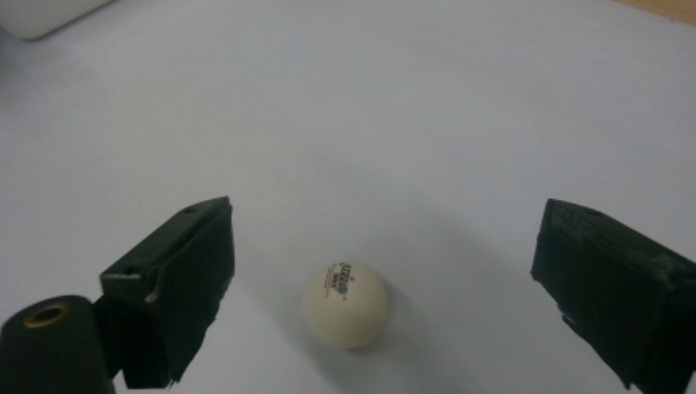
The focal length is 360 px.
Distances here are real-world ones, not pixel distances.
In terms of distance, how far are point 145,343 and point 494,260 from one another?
18.1 centimetres

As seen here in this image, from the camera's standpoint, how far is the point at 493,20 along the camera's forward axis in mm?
306

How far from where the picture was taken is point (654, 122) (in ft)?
0.792

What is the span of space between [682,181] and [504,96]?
11.9 cm

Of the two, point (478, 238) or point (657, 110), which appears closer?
point (478, 238)

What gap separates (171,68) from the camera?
0.970ft

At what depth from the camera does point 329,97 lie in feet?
0.883

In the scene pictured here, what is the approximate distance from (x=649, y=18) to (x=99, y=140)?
0.449 metres

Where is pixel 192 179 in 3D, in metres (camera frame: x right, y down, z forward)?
(-0.103, -0.011, 0.237)

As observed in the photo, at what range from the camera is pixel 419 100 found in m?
0.263

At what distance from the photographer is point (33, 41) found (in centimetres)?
32.3

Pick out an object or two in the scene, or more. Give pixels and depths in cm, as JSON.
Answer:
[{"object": "ball", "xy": [345, 302], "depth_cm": 15.2}]

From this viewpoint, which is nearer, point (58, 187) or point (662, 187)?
point (662, 187)

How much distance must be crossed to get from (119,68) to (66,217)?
0.142 meters

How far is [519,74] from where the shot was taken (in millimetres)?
271

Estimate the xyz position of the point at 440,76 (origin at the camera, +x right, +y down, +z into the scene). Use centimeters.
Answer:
(7.2, -9.3, 27.4)

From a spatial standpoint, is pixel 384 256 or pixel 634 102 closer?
pixel 384 256

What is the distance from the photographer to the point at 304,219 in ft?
0.715
